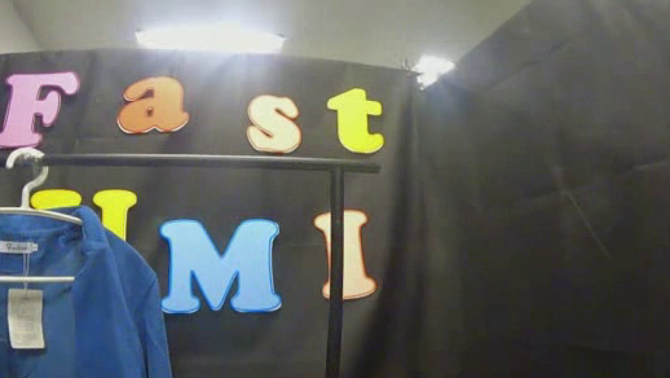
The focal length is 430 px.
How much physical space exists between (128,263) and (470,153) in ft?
3.166

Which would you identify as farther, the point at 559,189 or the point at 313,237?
the point at 313,237

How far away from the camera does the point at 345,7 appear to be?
273.9cm

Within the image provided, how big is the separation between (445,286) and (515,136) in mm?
505

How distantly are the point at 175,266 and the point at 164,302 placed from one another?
0.121 meters

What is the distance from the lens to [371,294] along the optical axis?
47.23 inches

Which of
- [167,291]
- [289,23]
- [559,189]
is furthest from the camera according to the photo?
[289,23]

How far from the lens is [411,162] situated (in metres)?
1.363

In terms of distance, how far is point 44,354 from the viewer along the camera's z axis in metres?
0.399

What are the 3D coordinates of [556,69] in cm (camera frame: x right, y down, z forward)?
(55.0, -33.0, 86.6)

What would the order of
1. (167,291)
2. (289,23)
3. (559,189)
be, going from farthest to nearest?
1. (289,23)
2. (167,291)
3. (559,189)

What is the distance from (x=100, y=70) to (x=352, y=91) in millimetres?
869

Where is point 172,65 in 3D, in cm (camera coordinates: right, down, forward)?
(-52.2, -48.5, 126.4)

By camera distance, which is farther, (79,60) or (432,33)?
(432,33)

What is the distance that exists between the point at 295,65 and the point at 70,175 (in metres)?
0.871

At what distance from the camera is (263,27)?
290.6 centimetres

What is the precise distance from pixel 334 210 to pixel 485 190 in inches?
27.30

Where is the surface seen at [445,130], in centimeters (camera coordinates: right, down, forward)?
(35.7, -21.3, 128.4)

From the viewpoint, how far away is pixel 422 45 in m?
3.188

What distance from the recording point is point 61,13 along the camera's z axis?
2.287 meters

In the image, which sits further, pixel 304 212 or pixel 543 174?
pixel 304 212

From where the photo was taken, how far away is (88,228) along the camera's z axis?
0.460 meters

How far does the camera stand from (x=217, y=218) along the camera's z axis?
1.155 metres
